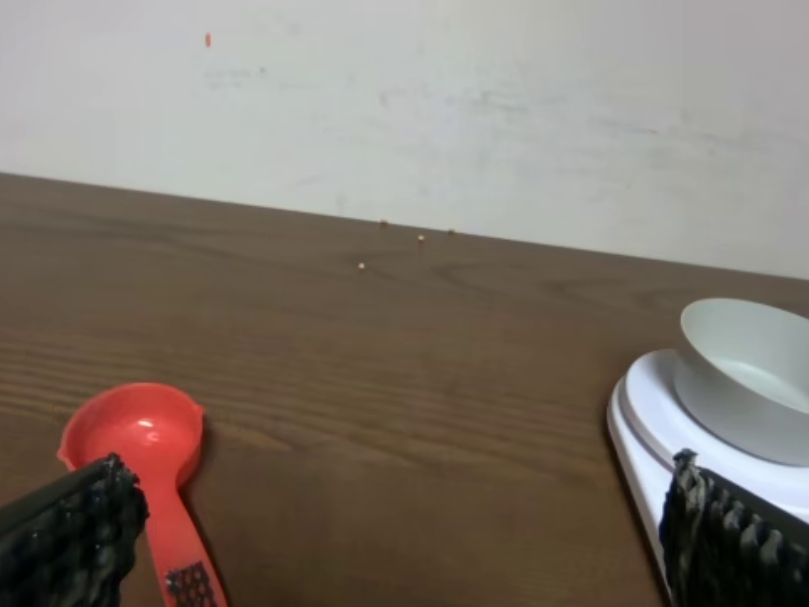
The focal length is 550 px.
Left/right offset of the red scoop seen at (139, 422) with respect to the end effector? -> 14.5 centimetres left
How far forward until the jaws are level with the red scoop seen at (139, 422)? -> About 16.7 centimetres
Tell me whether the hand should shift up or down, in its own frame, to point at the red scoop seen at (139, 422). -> Down
